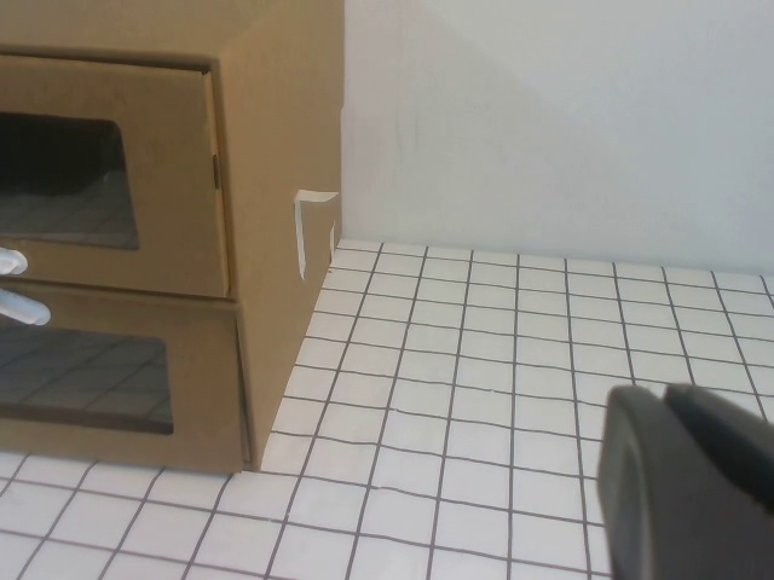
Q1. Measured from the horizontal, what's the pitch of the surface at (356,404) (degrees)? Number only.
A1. 0

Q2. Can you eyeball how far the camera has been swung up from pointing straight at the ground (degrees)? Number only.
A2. 57

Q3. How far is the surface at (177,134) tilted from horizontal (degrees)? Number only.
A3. 89

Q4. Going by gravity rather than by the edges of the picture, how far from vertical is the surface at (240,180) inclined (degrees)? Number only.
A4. 2

